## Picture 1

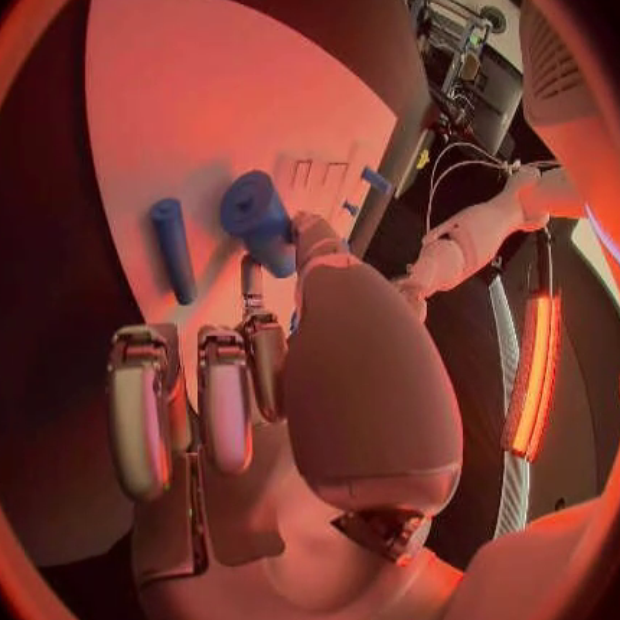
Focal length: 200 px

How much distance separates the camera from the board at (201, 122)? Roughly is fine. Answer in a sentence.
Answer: From where the picture was taken, the board at (201, 122) is about 6 centimeters away.
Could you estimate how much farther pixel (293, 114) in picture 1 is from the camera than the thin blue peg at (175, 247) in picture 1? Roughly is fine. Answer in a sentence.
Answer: The depth of pixel (293, 114) in picture 1 exceeds that of the thin blue peg at (175, 247) in picture 1 by 3 centimeters.
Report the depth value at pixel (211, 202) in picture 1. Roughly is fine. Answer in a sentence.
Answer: The camera depth at pixel (211, 202) in picture 1 is 9 centimeters.
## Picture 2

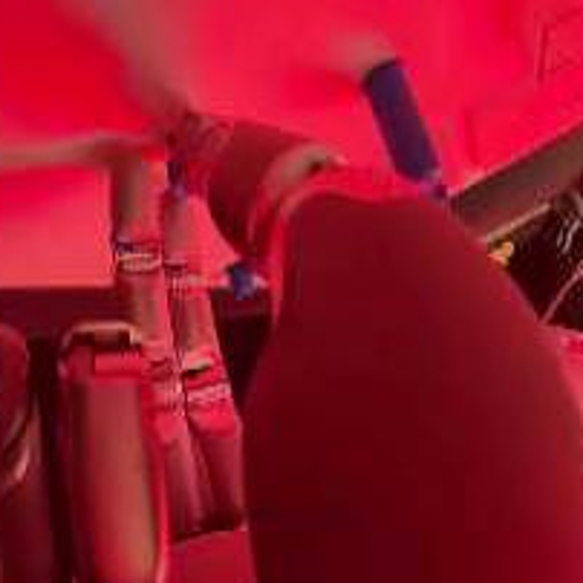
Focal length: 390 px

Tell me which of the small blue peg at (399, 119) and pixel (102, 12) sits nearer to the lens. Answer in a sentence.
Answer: Looking at the small blue peg at (399, 119) and pixel (102, 12), what sits nearer the lens is pixel (102, 12).
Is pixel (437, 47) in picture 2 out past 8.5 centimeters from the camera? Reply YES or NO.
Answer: YES
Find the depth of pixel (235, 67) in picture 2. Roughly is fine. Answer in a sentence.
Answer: From the lens, pixel (235, 67) in picture 2 is about 11 centimeters away.
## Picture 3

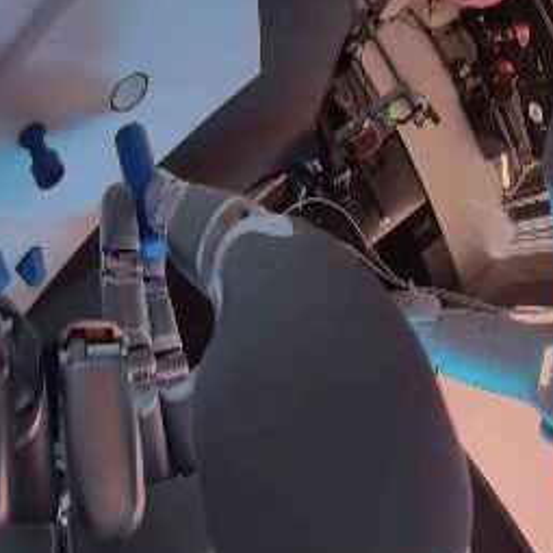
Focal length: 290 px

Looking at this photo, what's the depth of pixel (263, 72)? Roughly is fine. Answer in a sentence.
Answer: The z-distance from the camera to pixel (263, 72) is 23 centimeters.
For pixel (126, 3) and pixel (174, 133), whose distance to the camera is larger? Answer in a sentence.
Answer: Between pixel (126, 3) and pixel (174, 133), the more distant from the lens is pixel (174, 133).
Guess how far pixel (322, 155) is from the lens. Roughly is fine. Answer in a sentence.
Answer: In camera coordinates, pixel (322, 155) has a depth of 59 centimeters.
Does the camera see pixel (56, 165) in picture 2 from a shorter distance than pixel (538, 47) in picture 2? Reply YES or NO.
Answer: YES
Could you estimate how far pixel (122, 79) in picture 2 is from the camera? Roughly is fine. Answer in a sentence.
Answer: The depth of pixel (122, 79) in picture 2 is 10 centimeters.
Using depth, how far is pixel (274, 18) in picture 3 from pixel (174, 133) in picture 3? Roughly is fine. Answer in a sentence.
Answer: Between pixel (274, 18) in picture 3 and pixel (174, 133) in picture 3, the distance is 10 centimeters.
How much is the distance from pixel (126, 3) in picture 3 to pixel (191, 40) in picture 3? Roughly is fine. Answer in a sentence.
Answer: The distance separating pixel (126, 3) in picture 3 and pixel (191, 40) in picture 3 is roughly 5 centimeters.
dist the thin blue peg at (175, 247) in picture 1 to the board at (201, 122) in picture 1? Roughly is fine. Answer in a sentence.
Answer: The actual distance between the thin blue peg at (175, 247) in picture 1 and the board at (201, 122) in picture 1 is close to 5 centimeters.
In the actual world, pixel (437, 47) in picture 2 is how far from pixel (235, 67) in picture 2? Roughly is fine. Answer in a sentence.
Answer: From pixel (437, 47) in picture 2 to pixel (235, 67) in picture 2 it is 8 centimeters.
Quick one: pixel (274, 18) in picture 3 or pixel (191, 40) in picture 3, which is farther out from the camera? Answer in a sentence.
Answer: Ranking pixel (191, 40) in picture 3 and pixel (274, 18) in picture 3 by depth, the farther comes out as pixel (274, 18) in picture 3.
